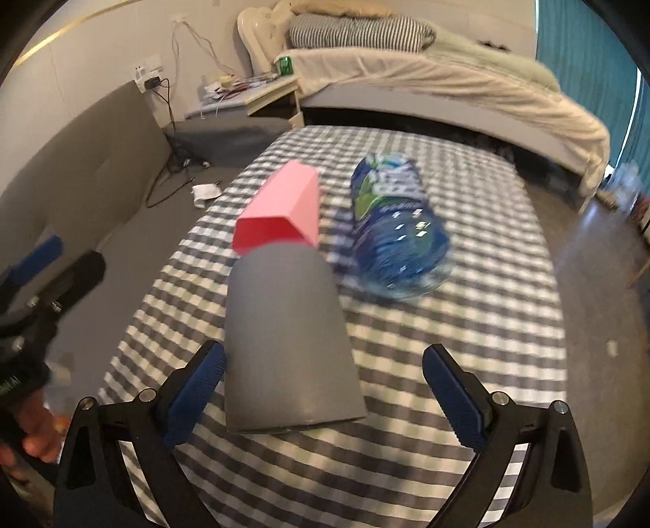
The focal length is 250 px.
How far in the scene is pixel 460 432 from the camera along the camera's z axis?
6.6cm

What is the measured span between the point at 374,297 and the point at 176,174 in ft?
3.070

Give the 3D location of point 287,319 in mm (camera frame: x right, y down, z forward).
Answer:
(-17, 22, 114)

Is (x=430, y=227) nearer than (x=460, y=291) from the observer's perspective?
Yes

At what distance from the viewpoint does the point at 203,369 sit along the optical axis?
87 mm

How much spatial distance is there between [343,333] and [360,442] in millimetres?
75

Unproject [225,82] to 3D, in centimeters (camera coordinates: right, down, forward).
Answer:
(-50.0, -95.7, 91.5)

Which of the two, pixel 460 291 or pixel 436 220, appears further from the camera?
pixel 460 291

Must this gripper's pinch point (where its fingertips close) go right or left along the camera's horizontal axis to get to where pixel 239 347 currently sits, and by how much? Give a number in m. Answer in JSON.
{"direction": "left", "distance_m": 0.041}

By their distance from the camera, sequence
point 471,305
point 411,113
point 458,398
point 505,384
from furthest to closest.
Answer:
point 411,113
point 471,305
point 505,384
point 458,398

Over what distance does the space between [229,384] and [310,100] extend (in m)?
1.473

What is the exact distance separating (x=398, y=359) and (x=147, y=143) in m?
1.010

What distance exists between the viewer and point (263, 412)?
8.7 centimetres

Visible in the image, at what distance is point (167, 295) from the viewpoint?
0.206 m

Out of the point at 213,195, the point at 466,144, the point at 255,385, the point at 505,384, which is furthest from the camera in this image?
the point at 466,144

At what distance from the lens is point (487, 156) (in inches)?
12.23

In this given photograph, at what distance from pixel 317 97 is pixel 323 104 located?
0.188 ft

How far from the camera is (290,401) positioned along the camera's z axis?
3.52 inches

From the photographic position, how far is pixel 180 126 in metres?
0.706

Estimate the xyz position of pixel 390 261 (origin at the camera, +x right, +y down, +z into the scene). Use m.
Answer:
(0.043, -0.008, 0.161)

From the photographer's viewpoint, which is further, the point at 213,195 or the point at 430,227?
the point at 213,195

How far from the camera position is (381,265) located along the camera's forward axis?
166 millimetres

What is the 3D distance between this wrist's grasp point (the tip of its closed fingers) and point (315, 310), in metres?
0.020

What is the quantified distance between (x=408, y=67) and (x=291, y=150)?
108.3 cm

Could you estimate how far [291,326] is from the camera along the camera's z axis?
11.2cm

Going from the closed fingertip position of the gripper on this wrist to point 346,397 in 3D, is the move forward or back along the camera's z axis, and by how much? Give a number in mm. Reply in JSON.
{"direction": "back", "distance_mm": 32}

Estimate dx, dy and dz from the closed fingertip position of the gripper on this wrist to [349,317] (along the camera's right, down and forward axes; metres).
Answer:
(0.017, -0.004, 0.052)
